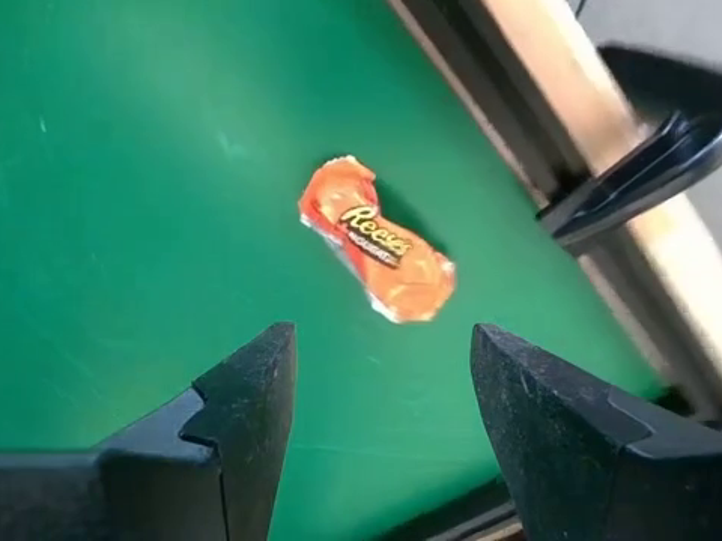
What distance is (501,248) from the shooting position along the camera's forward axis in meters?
0.220

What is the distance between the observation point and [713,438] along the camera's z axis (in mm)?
62

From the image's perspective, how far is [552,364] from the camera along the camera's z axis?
83 mm

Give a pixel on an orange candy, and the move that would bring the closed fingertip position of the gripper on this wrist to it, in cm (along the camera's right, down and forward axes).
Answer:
(376, 262), offset (-0.1, -2.1, 8.7)

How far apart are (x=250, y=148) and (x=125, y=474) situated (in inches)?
6.94

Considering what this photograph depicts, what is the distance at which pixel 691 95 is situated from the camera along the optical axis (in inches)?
7.03

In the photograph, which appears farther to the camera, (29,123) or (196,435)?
(29,123)

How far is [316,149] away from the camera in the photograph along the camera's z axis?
7.86 inches

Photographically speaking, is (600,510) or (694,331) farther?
(694,331)

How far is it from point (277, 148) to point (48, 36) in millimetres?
94

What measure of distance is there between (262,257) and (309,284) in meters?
0.025

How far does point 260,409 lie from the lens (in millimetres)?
76

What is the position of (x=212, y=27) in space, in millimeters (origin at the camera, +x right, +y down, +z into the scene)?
(-55, -90, 178)

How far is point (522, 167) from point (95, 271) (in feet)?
0.644

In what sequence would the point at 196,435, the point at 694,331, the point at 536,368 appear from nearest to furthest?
the point at 196,435 < the point at 536,368 < the point at 694,331

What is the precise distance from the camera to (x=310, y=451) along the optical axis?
282 millimetres

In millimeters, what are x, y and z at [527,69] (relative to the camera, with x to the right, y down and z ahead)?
(57, -69, 168)

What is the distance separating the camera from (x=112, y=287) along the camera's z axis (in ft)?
0.759
